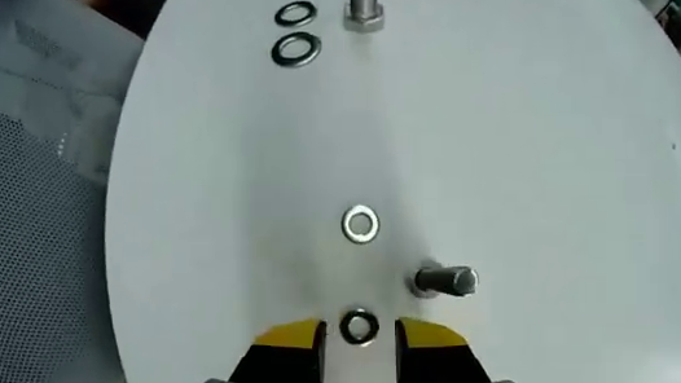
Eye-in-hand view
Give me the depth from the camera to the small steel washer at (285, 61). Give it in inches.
6.7 in from the camera.
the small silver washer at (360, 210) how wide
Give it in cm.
Approximately 1.9 cm.
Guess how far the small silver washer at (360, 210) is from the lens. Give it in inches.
5.6 in.
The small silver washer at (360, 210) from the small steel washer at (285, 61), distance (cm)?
Just about 11.6 cm.
